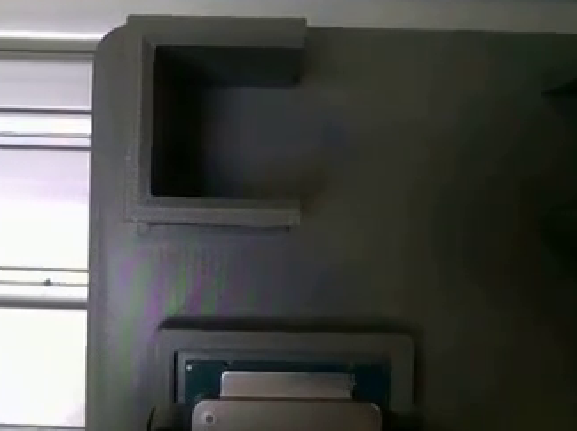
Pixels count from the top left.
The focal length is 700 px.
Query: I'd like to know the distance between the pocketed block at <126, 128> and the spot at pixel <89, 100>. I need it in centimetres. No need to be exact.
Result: 5cm.
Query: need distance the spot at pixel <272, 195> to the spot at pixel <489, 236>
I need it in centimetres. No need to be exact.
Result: 5cm.
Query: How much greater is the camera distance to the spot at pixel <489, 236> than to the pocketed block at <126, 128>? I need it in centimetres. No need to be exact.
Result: 4cm.
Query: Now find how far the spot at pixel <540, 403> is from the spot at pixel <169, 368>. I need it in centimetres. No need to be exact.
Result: 9cm.
